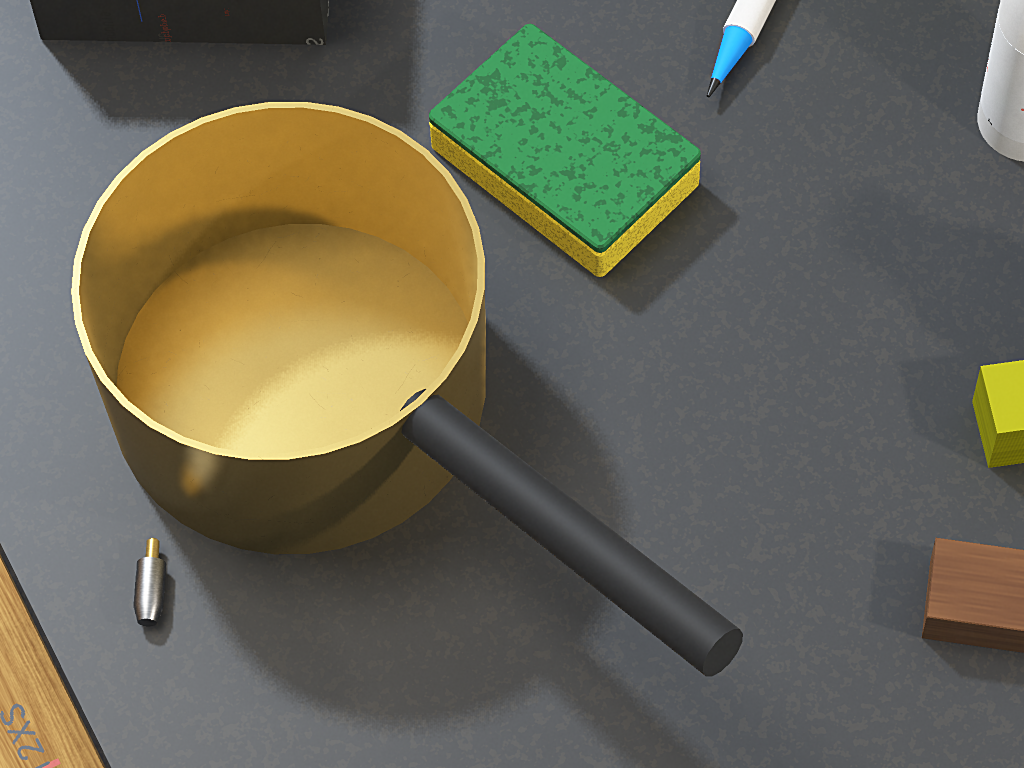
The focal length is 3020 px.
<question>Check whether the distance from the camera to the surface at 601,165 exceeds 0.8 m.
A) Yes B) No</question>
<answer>A)</answer>
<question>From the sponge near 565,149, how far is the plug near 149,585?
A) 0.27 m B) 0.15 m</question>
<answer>A)</answer>
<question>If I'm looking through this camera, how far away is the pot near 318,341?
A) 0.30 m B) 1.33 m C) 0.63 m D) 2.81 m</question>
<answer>B)</answer>
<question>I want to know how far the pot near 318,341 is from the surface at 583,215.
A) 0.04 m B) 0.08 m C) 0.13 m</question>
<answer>C)</answer>
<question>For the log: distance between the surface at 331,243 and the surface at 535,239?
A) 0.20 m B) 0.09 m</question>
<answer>B)</answer>
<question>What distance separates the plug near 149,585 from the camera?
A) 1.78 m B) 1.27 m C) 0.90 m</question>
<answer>B)</answer>
